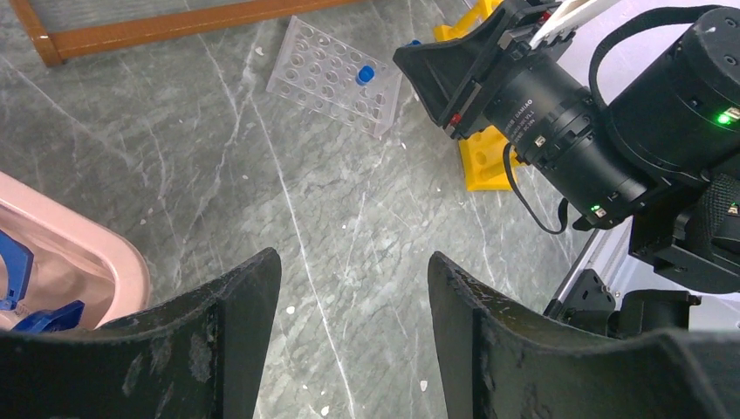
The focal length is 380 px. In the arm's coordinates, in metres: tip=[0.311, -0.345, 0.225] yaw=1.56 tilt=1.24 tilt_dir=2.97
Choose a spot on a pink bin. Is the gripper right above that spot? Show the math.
Pink bin: at (80, 248)
Spot straight below the gripper: (256, 299)
Gap right in the image ≈ -0.105 m
Gap up in the image ≈ 0.006 m
Image right, in the arm's axes = (cos(yaw), sin(yaw)) = (cos(1.56), sin(1.56)) = (0.011, 1.000)
Image up, in the arm's axes = (-sin(yaw), cos(yaw)) = (-1.000, 0.011)
Move = gap right × image right + gap up × image up = -0.105 × (0.011, 1.000) + 0.006 × (-1.000, 0.011) = (-0.007, -0.105) m
Goal = tip + move = (0.311, -0.345) + (-0.007, -0.105) = (0.304, -0.450) m
Length of the move = √((-0.007)² + (-0.105)²) = 0.105 m
Lined up (within 0.02 m)? 0.105 ≥ 0.02, so no
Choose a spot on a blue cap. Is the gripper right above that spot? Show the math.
Blue cap: at (366, 74)
Spot straight below the gripper: (256, 299)
Gap right in the image ≈ 0.061 m
Gap up in the image ≈ 0.196 m
Image right, in the arm's axes = (cos(yaw), sin(yaw)) = (cos(1.56), sin(1.56)) = (0.011, 1.000)
Image up, in the arm's axes = (-sin(yaw), cos(yaw)) = (-1.000, 0.011)
Move = gap right × image right + gap up × image up = 0.061 × (0.011, 1.000) + 0.196 × (-1.000, 0.011) = (-0.195, 0.063) m
Goal = tip + move = (0.311, -0.345) + (-0.195, 0.063) = (0.116, -0.282) m
Length of the move = √((-0.195)² + 0.063²) = 0.205 m
Lined up (within 0.02 m)? 0.205 ≥ 0.02, so no
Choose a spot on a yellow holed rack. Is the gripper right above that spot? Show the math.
Yellow holed rack: at (482, 148)
Spot straight below the gripper: (256, 299)
Gap right in the image ≈ 0.253 m
Gap up in the image ≈ 0.197 m
Image right, in the arm's axes = (cos(yaw), sin(yaw)) = (cos(1.56), sin(1.56)) = (0.011, 1.000)
Image up, in the arm's axes = (-sin(yaw), cos(yaw)) = (-1.000, 0.011)
Move = gap right × image right + gap up × image up = 0.253 × (0.011, 1.000) + 0.197 × (-1.000, 0.011) = (-0.194, 0.255) m
Goal = tip + move = (0.311, -0.345) + (-0.194, 0.255) = (0.117, -0.090) m
Length of the move = √((-0.194)² + 0.255²) = 0.320 m
Lined up (within 0.02 m)? 0.320 ≥ 0.02, so no
